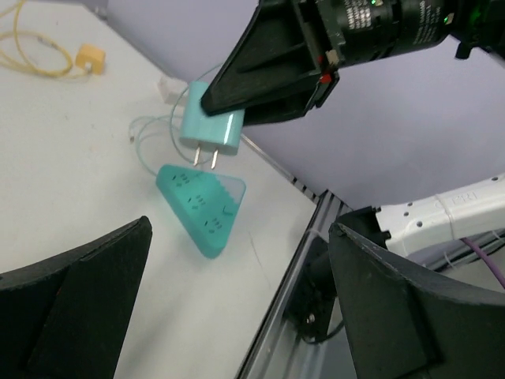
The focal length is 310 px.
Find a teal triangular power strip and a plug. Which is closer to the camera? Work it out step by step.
Teal triangular power strip: pixel (203, 199), depth ≈ 44.7 cm
Plug: pixel (216, 133), depth ≈ 20.8 cm
Comparison: 20.8 < 44.7
Answer: plug
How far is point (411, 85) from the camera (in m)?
0.59
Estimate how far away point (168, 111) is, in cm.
60.3
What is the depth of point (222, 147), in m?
0.21
